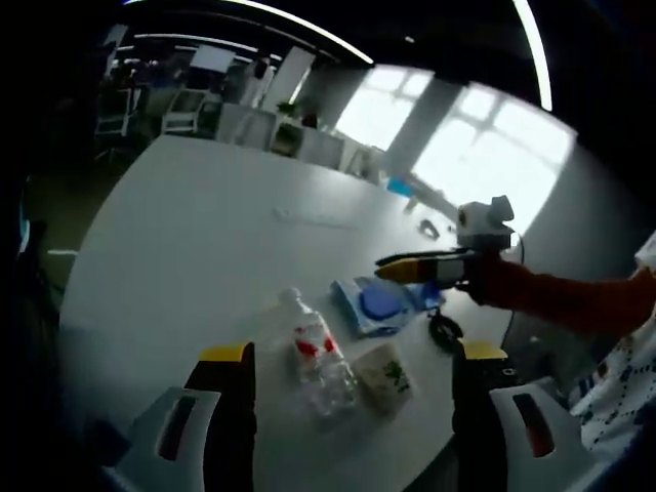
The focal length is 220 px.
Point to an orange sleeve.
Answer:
[574, 304]

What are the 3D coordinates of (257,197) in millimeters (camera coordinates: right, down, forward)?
(-241, -147, 536)

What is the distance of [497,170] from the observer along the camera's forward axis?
200.5 cm

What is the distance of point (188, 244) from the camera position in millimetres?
298

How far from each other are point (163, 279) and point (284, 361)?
0.208 metres

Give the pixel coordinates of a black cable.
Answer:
(444,333)

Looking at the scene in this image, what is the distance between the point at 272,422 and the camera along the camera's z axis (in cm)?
17.0

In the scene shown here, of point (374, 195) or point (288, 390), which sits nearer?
point (288, 390)

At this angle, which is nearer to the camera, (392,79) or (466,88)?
(466,88)

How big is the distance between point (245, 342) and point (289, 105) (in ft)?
12.118

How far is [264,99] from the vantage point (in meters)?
3.968

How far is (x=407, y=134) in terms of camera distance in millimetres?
2863

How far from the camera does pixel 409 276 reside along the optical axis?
0.804 feet

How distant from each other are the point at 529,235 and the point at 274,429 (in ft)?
8.678

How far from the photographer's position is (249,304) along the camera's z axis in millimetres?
284

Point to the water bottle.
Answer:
(318,354)

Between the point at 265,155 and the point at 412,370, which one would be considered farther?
the point at 265,155

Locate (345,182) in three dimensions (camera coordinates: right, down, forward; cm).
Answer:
(-0.8, -35.9, 109.2)

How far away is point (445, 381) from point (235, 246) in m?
0.466

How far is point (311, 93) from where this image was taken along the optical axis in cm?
436.8
